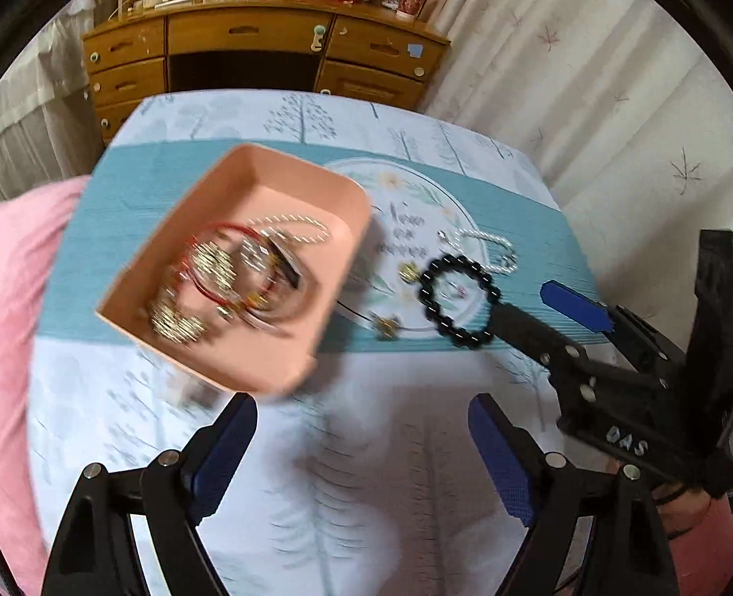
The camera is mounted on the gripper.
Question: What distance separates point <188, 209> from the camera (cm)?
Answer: 18.0 cm

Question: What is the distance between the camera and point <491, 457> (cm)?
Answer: 8.4 cm

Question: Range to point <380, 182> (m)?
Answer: 0.296 m

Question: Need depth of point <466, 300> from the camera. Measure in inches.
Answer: 10.3 in

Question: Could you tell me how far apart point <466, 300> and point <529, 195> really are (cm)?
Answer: 26.8 cm

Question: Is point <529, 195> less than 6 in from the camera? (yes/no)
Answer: no

